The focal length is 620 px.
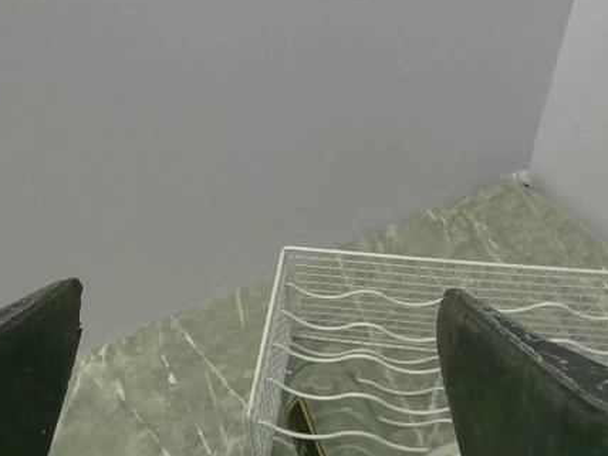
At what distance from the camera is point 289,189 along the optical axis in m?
0.759

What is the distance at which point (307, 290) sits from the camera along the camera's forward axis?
68.4 cm

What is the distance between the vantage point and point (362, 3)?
0.654 m

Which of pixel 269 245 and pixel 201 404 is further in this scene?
pixel 269 245

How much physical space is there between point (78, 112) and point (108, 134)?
3.8 cm

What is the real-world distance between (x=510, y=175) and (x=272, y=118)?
468mm

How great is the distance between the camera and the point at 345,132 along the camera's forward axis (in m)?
0.751

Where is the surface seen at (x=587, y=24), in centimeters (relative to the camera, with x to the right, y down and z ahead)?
(37.2, -26.7, 81.2)

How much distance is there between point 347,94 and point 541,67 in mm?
325

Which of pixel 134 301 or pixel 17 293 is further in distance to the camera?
pixel 134 301

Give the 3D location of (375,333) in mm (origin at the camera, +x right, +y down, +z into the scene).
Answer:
(85, 125, 735)

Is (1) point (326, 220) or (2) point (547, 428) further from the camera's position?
(1) point (326, 220)

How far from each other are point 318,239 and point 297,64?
0.265 meters

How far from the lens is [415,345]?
2.395ft

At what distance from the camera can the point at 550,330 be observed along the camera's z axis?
0.681 meters

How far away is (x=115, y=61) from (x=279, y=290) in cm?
26.8

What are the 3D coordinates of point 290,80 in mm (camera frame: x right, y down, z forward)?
(-15, -160, 664)

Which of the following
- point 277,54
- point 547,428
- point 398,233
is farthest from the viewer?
point 398,233

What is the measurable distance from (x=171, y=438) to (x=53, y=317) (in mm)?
564

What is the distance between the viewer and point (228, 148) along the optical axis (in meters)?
0.676

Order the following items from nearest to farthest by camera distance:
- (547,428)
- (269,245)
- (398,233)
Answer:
(547,428), (269,245), (398,233)

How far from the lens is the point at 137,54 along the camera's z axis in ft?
1.842

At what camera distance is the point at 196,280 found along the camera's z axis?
769 mm
